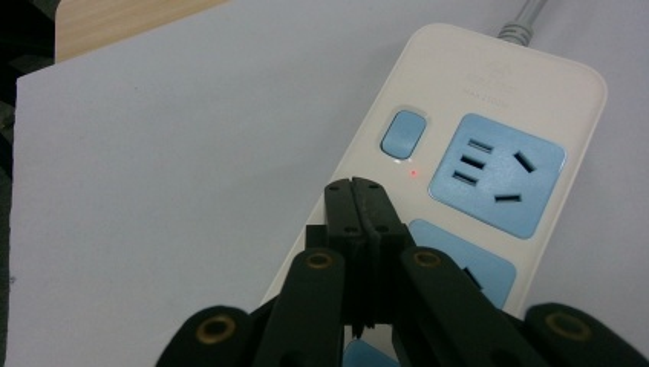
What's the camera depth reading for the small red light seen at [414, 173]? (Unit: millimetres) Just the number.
112
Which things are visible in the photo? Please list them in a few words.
Power strip, grey cable, white surface, black gripper
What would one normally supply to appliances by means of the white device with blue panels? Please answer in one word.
Electricity
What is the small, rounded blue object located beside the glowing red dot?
It is a switch.
